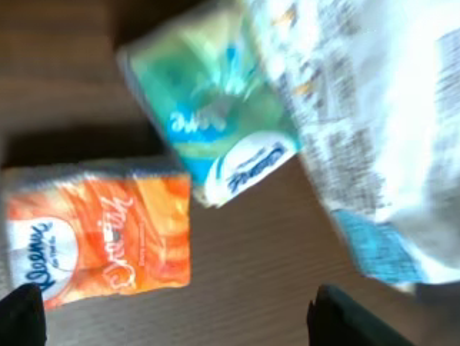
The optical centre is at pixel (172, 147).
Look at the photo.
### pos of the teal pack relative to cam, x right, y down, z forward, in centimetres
(1.3, -1.7, 17.6)

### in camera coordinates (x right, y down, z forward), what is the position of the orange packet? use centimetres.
(-3.0, 2.5, 17.5)

